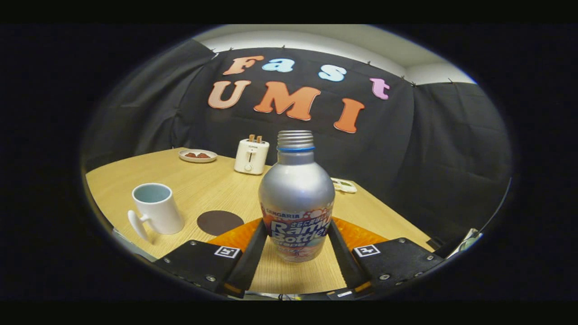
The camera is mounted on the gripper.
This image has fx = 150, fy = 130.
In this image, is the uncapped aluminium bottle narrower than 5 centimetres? no
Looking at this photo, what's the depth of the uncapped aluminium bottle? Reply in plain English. Approximately 10.2 centimetres.
